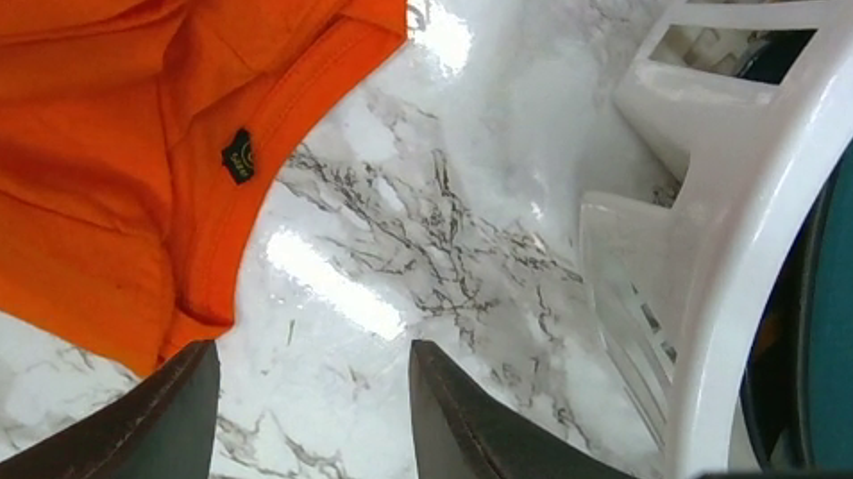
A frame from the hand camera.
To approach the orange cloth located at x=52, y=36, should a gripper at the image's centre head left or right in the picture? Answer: left
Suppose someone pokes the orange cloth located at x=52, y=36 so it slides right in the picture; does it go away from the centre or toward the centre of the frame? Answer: toward the centre
